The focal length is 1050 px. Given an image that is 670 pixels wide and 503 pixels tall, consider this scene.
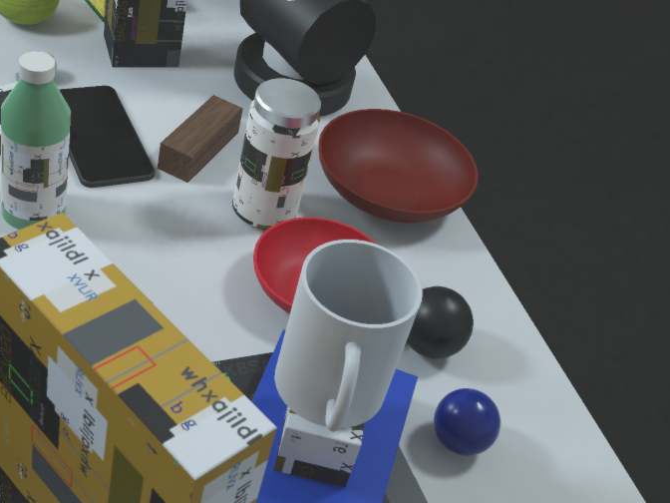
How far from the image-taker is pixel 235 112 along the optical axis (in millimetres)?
1136

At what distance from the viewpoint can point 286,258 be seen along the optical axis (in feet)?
3.356

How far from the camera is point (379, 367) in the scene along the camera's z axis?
2.421 feet

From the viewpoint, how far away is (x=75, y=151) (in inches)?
42.31

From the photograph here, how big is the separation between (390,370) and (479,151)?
87.25 inches

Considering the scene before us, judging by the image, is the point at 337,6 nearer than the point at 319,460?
No

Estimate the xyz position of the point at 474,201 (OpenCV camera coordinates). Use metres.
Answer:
(0.363, -0.131, 2.741)

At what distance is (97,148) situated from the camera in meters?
1.085

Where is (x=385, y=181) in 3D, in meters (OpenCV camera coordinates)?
(0.055, -0.077, 1.154)

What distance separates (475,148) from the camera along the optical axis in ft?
9.572

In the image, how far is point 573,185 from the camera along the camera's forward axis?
288.7cm

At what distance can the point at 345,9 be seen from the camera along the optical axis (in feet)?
3.744

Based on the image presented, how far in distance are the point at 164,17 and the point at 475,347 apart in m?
0.516

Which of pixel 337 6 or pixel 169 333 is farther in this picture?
pixel 337 6

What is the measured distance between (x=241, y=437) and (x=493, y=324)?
0.549 m

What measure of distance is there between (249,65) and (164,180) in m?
0.204
